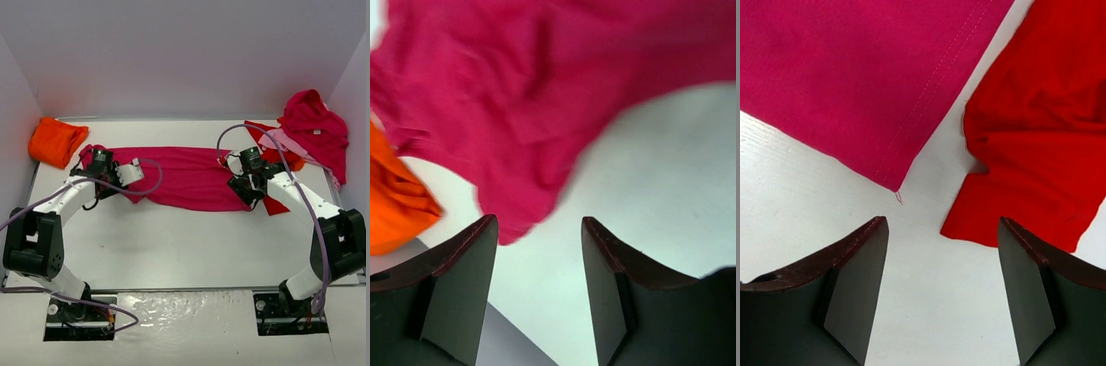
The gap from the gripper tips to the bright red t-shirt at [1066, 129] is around 0.146 m.
